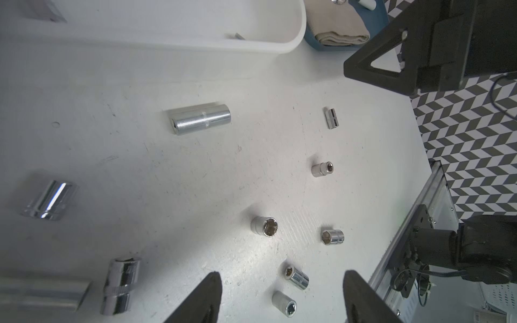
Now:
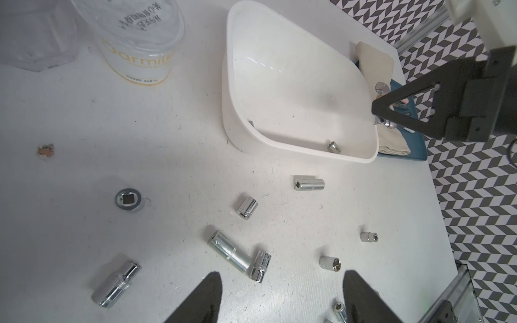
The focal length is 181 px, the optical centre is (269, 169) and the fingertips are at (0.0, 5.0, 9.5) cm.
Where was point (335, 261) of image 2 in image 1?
[270, 224]
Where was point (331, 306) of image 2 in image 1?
[281, 274]
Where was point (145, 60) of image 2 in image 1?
out of view
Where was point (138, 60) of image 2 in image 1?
out of view
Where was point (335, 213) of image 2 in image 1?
[267, 151]
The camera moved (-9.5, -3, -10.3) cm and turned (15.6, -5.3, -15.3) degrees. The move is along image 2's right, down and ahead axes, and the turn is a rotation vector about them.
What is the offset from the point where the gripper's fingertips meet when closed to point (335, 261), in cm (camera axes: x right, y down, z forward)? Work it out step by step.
Match in image 1: (270, 224)
Lens distortion: small
Without the rotation = (270, 224) rotated by (-15.6, 5.3, 15.3) degrees = (264, 284)
Shift in x = 264 - 335 = -71 px
Pixels from centre = 264 - 269 = -5 px
Depth = (focal length * move right - pixels from centre * move ahead) / shift = (181 * (-9.5) - (-5) * (-10.3)) / (-71) = (-1719.5 - 51.5) / (-71) = -1771 / (-71) = 24.9 cm
Right of the camera ~ 9.0 cm
Down from the camera ~ 11.8 cm
From the fingertips = (right, down, depth) - fingertips = (9.0, 11.8, 24.9) - (0.0, 5.0, 9.5) = (9.0, 6.8, 15.4) cm
Would closing now pinch that exact spot? no
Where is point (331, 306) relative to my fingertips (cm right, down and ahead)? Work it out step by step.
Match in image 1: (281, 274)
Lens distortion: small
Without the rotation = (281, 274) rotated by (-15.6, 5.3, 15.3) degrees = (260, 356)
Shift in x = 260 - 331 = -71 px
Pixels from centre = 260 - 269 = -9 px
Depth = (focal length * move right - pixels from centre * move ahead) / shift = (181 * (-9.5) - (-9) * (-10.3)) / (-71) = (-1719.5 - 92.7) / (-71) = -1812.2 / (-71) = 25.5 cm
Right of the camera ~ 8.7 cm
Down from the camera ~ 18.1 cm
From the fingertips = (right, down, depth) - fingertips = (8.7, 18.1, 25.5) - (0.0, 5.0, 9.5) = (8.7, 13.1, 16.0) cm
Would closing now pinch that exact spot? no
